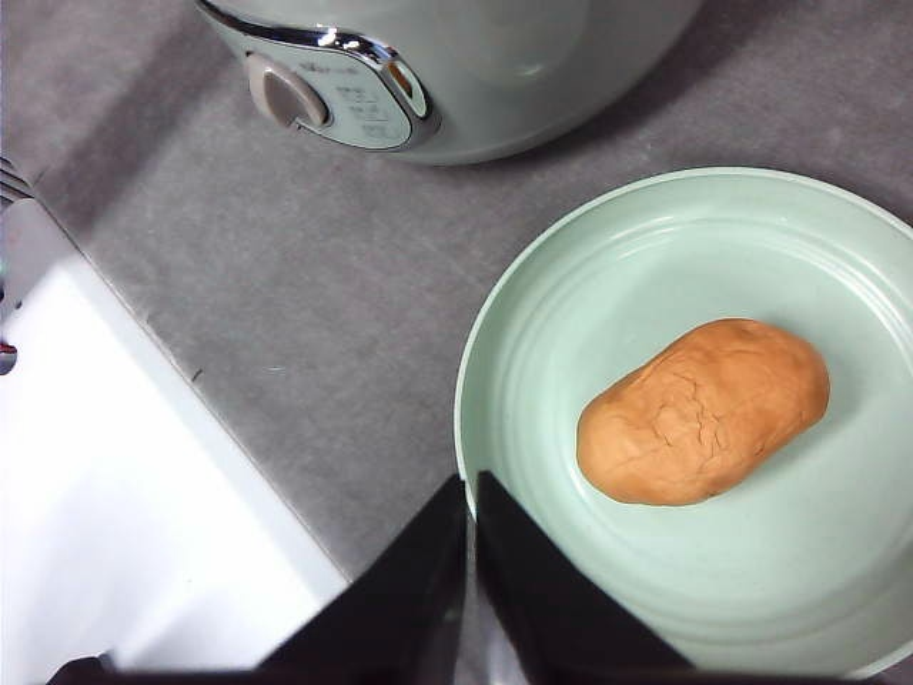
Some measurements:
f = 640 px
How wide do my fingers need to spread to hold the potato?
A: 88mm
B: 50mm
B
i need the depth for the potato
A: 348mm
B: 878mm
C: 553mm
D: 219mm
D
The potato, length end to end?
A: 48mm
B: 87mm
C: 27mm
B
